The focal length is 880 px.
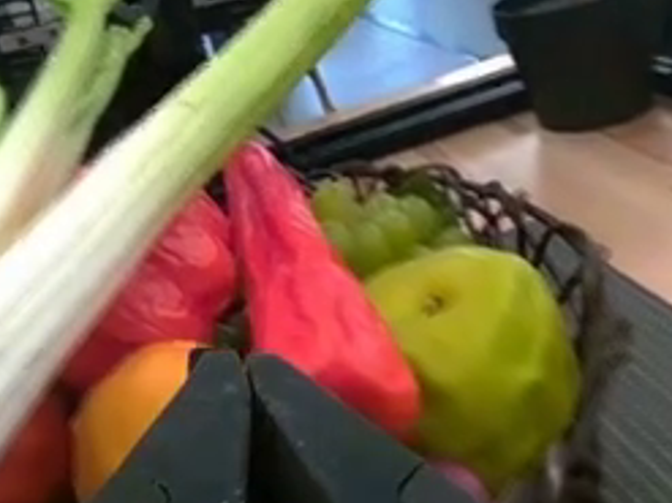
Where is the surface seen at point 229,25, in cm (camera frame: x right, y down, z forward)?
(-6.9, -14.4, 56.1)

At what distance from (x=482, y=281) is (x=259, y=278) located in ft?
0.215

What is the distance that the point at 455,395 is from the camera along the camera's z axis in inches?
9.68

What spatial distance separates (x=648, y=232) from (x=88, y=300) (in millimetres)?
393

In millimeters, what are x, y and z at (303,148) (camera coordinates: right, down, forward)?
(-32, -92, 799)

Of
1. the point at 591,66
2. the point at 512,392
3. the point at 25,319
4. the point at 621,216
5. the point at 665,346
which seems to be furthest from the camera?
the point at 591,66

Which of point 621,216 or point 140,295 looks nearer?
point 140,295

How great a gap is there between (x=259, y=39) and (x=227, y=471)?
0.733 ft

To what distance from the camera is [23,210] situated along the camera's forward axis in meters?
0.239

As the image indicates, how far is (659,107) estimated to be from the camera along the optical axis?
704 mm

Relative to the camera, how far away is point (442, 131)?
0.773 metres

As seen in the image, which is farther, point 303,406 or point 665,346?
point 665,346

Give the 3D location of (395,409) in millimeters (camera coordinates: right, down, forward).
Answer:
(13, 38, 218)

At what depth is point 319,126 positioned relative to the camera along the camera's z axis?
0.817 meters

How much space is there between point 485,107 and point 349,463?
2.367 feet

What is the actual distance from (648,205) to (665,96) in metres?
0.192

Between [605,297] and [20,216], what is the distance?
170mm

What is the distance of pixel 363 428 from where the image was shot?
85mm

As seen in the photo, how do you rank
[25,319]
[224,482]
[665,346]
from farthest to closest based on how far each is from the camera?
[665,346]
[25,319]
[224,482]

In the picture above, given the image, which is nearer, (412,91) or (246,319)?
(246,319)

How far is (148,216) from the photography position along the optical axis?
0.758 ft

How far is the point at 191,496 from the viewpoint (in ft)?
0.222

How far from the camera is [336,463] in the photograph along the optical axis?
0.076 m
